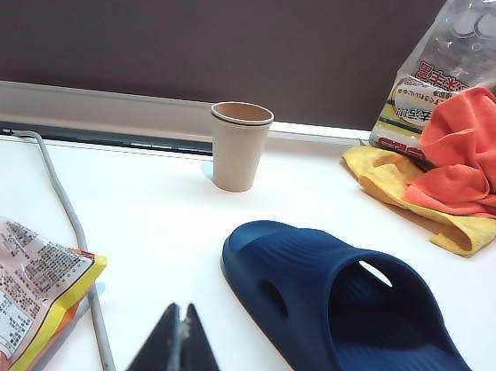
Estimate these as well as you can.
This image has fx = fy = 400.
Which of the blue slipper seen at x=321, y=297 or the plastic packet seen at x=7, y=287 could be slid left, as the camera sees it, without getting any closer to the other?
the plastic packet
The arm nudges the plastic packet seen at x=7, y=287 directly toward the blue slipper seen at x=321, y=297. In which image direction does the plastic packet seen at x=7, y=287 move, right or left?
right
